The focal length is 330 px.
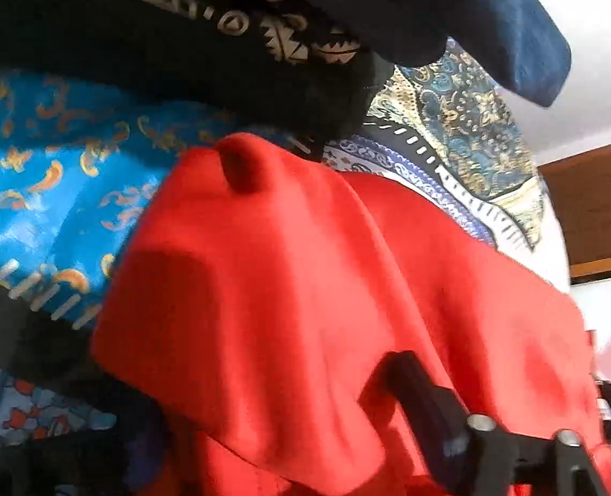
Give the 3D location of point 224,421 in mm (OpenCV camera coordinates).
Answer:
(-19, 40, 67)

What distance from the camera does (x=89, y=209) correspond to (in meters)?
0.11

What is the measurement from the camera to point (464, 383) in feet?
0.36

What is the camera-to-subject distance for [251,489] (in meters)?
0.07

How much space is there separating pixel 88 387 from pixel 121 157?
0.316ft

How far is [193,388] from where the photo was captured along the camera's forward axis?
2.77 inches

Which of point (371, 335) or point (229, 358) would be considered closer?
point (229, 358)

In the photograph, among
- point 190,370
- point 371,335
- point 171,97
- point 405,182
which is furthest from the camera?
point 405,182

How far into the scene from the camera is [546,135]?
1.56 m

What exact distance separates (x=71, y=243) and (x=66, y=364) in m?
0.05

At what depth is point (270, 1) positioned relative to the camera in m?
0.10

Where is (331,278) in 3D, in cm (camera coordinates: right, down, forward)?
(0.8, 0.9, 9.6)

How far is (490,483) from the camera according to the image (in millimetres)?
48

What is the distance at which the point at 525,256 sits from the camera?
0.822ft

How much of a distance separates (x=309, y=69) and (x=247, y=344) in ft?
0.39

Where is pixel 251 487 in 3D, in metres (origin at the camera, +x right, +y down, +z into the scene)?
(-0.014, 0.062, 0.069)

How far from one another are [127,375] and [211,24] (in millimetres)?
119

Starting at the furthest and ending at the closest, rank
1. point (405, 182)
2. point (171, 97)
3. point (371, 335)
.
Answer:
point (405, 182)
point (171, 97)
point (371, 335)

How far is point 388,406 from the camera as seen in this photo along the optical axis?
92 millimetres

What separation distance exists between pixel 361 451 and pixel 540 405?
4.14 inches

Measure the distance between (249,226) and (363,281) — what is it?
0.04 meters

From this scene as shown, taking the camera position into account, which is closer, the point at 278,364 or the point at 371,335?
the point at 278,364
